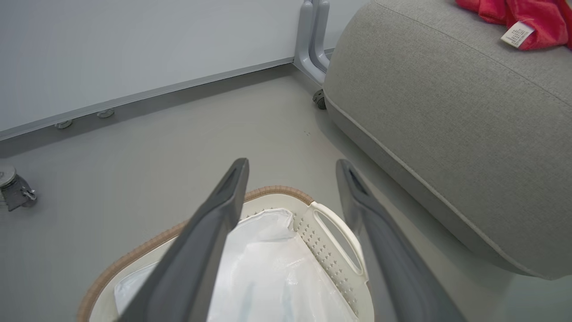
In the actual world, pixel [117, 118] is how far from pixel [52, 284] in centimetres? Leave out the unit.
38.5

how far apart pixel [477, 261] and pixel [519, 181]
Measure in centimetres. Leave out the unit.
25.6

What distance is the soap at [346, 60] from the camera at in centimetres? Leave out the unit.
no soap in view

